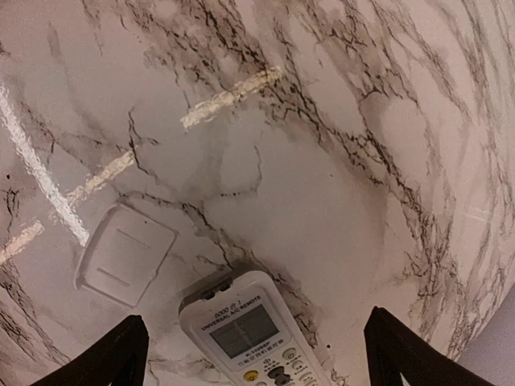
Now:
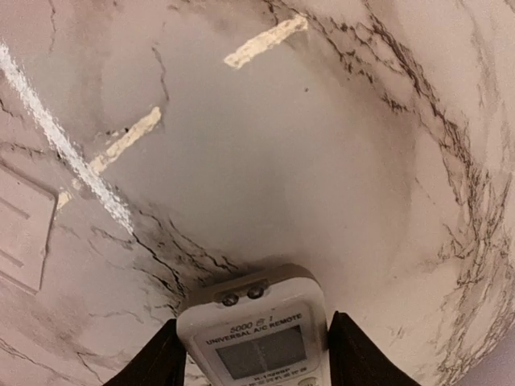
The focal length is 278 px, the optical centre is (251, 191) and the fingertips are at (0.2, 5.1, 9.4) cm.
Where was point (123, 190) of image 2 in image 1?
[225, 231]
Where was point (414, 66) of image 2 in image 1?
[387, 157]
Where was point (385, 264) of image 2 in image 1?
[368, 279]
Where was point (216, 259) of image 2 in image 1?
[274, 275]
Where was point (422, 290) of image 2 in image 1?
[393, 299]
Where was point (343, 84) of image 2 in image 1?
[350, 171]
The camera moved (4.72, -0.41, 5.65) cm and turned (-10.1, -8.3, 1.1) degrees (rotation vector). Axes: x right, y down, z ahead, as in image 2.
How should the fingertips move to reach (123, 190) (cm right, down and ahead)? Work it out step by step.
In image 1: (225, 231)
Lens distortion: small
Without the rotation = (225, 231) rotated by (10.1, 8.3, -1.1) degrees = (266, 182)
Parallax in x = 266 - 123 = 143 px
Pixels from centre = 266 - 251 = 15 px
Depth = (focal length * move right - pixels from centre * move ahead) / parallax = (278 * 4.72 - 15 * 5.65) / 143 = (1312.16 - 84.75) / 143 = 1227.41 / 143 = 8.6 cm
Right of the camera ≈ -4.3 cm
Down from the camera ≈ 0.0 cm
From the fingertips = (right, down, depth) - fingertips = (-4.3, 0.0, 8.6) - (0.2, 5.1, 9.4) = (-4.5, -5.1, -0.8) cm
Between the fingers? no
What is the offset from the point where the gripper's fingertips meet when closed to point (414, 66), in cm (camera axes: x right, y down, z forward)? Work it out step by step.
In image 1: (387, 157)
Lens distortion: too large to triangulate
Depth ≈ 8.2 cm
Right of the camera ≈ 5.9 cm
Down from the camera ≈ -4.5 cm
From the fingertips = (right, down, depth) - fingertips = (5.9, -4.5, 8.2) - (0.2, 5.1, 9.4) = (5.7, -9.6, -1.2) cm
Between the fingers? no
